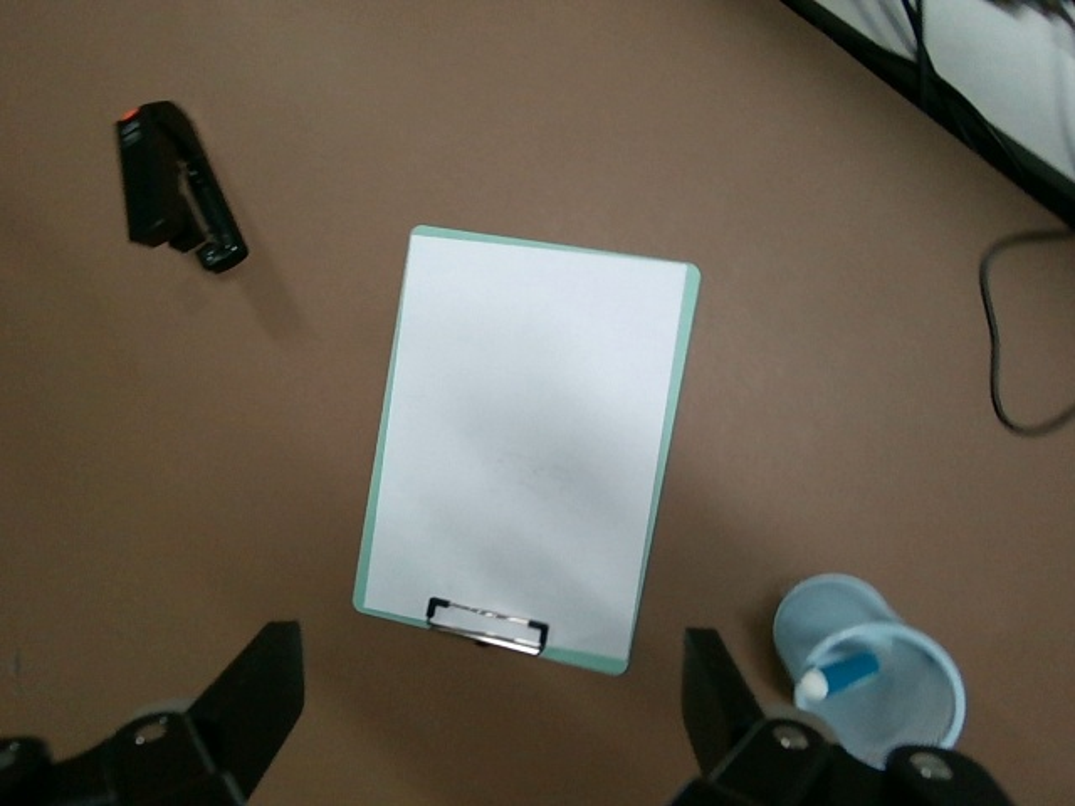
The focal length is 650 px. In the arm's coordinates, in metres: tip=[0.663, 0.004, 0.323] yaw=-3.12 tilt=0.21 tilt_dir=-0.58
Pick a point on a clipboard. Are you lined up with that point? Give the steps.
Clipboard: at (540, 353)
Where the gripper would land: (600, 486)
Offset right in the image: about -0.044 m
Offset up in the image: about 0.100 m
Image right, in the arm's axes = (cos(yaw), sin(yaw)) = (cos(-3.12), sin(-3.12)) = (-1.000, -0.022)
Image up, in the arm's axes = (-sin(yaw), cos(yaw)) = (0.022, -1.000)
Move = offset right * image right + offset up * image up = -0.044 * (-1.000, -0.022) + 0.100 * (0.022, -1.000) = (0.046, -0.099) m
Target = tip + move = (0.663, 0.004) + (0.046, -0.099) = (0.709, -0.095) m
Distance to move = sqrt(0.046^2 + (-0.099)^2) = 0.109 m
Lined up (within 0.02 m)? 0.109 >= 0.02, so no
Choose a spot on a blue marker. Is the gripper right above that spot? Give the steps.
Blue marker: at (823, 680)
Where the gripper would land: (600, 486)
Offset right in the image: about 0.131 m
Offset up in the image: about -0.095 m
Image right, in the arm's axes = (cos(yaw), sin(yaw)) = (cos(-3.12), sin(-3.12)) = (-1.000, -0.022)
Image up, in the arm's axes = (-sin(yaw), cos(yaw)) = (0.022, -1.000)
Move = offset right * image right + offset up * image up = 0.131 * (-1.000, -0.022) + (-0.095) * (0.022, -1.000) = (-0.133, 0.092) m
Target = tip + move = (0.663, 0.004) + (-0.133, 0.092) = (0.530, 0.096) m
Distance to move = sqrt((-0.133)^2 + 0.092^2) = 0.162 m
Lined up (within 0.02 m)? 0.162 >= 0.02, so no
